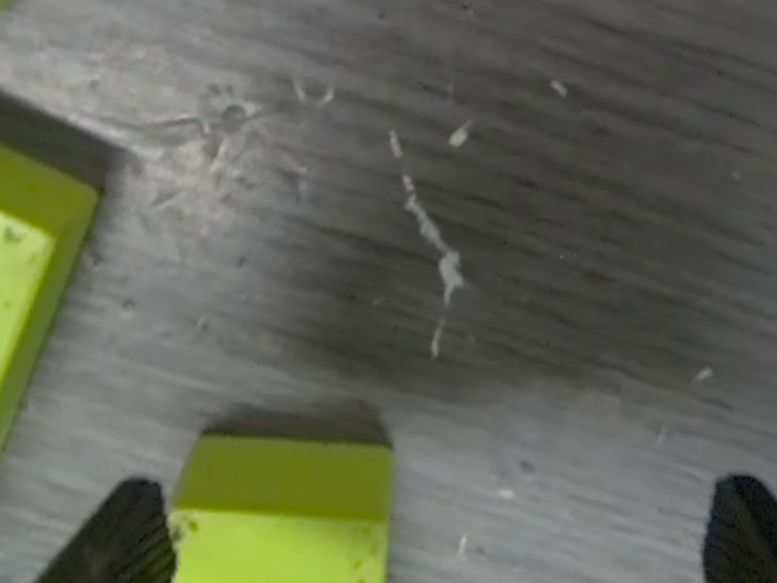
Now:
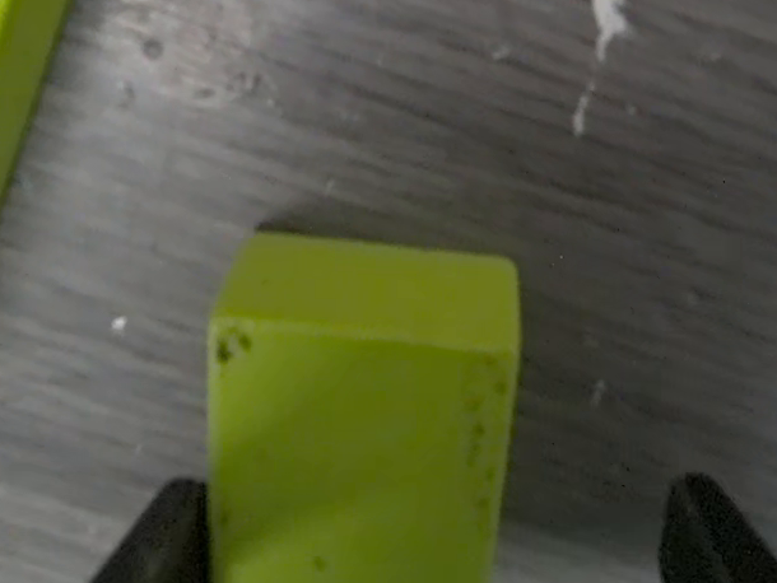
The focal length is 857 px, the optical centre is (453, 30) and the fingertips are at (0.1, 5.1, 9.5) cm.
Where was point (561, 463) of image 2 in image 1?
out of view
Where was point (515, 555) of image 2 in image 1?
out of view
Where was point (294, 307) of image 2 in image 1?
[228, 491]
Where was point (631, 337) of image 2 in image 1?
[482, 502]
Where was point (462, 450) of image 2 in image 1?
out of view
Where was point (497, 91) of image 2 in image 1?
[376, 328]
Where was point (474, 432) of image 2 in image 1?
out of view
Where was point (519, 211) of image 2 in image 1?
[395, 413]
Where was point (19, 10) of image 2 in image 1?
[40, 300]
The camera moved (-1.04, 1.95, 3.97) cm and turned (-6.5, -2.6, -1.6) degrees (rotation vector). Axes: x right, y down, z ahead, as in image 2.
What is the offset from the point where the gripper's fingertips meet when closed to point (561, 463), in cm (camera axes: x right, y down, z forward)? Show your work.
Same point in image 1: out of view, so can't triangulate
Estimated depth ≈ 9.8 cm
Right of the camera ≈ 1.2 cm
Down from the camera ≈ 4.6 cm
From the fingertips = (right, down, depth) - fingertips = (1.2, 4.6, 9.8) - (0.1, 5.1, 9.5) = (1.1, -0.5, 0.3) cm
Is that point where the fingertips would close? yes
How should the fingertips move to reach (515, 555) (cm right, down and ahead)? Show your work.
Same point in image 1: out of view, so can't triangulate
Estimated depth ≈ 10.2 cm
Right of the camera ≈ 0.8 cm
Down from the camera ≈ 5.8 cm
From the fingertips = (right, down, depth) - fingertips = (0.8, 5.8, 10.2) - (0.1, 5.1, 9.5) = (0.7, 0.7, 0.7) cm
Is that point where the fingertips would close? yes
